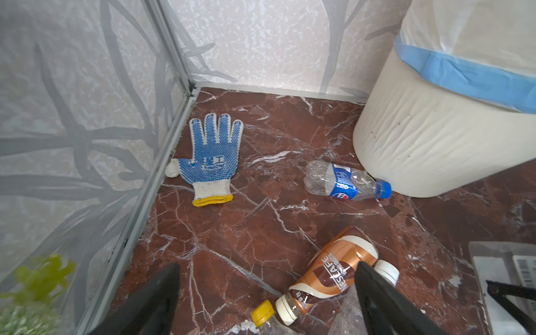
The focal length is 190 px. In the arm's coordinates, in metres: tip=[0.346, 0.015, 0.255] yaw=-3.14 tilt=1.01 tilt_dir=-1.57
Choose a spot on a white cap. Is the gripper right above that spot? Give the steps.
White cap: pixel (384, 268)
Spot straight below the gripper: (264, 285)
Gap right in the picture ≈ 0.176 m
Gap up in the picture ≈ 0.019 m
Picture right, in the arm's axes = (cos(yaw), sin(yaw)) = (cos(-3.14), sin(-3.14)) = (-1.000, -0.002)
Picture up, in the arm's axes = (-sin(yaw), cos(yaw)) = (0.002, -1.000)
Move = gap right * picture right + gap up * picture up = 0.176 * (-1.000, -0.002) + 0.019 * (0.002, -1.000) = (-0.176, -0.019) m
Goal = tip + move = (0.346, 0.015) + (-0.176, -0.019) = (0.170, -0.004) m
Distance to move = sqrt((-0.176)^2 + (-0.019)^2) = 0.177 m
Lined up (within 0.02 m)? 0.177 >= 0.02, so no
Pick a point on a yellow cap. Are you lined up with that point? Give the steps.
Yellow cap: pixel (263, 312)
Spot straight below the gripper: (264, 285)
Gap right in the picture ≈ -0.002 m
Gap up in the picture ≈ -0.029 m
Picture right, in the arm's axes = (cos(yaw), sin(yaw)) = (cos(-3.14), sin(-3.14)) = (-1.000, -0.002)
Picture up, in the arm's axes = (-sin(yaw), cos(yaw)) = (0.002, -1.000)
Move = gap right * picture right + gap up * picture up = -0.002 * (-1.000, -0.002) + (-0.029) * (0.002, -1.000) = (0.002, 0.029) m
Goal = tip + move = (0.346, 0.015) + (0.002, 0.029) = (0.348, 0.044) m
Distance to move = sqrt(0.002^2 + 0.029^2) = 0.029 m
Lined up (within 0.02 m)? 0.029 >= 0.02, so no
